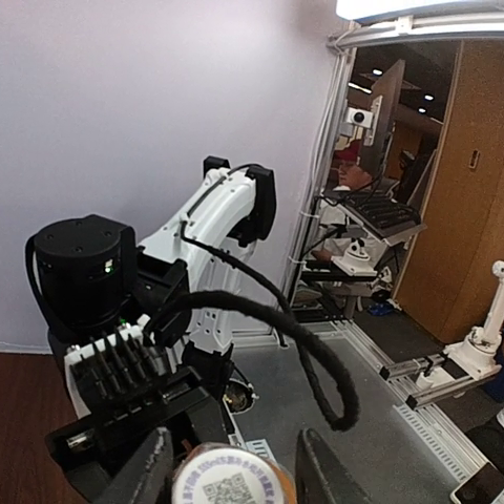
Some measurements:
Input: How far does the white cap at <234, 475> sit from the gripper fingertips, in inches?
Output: 0.7 in.
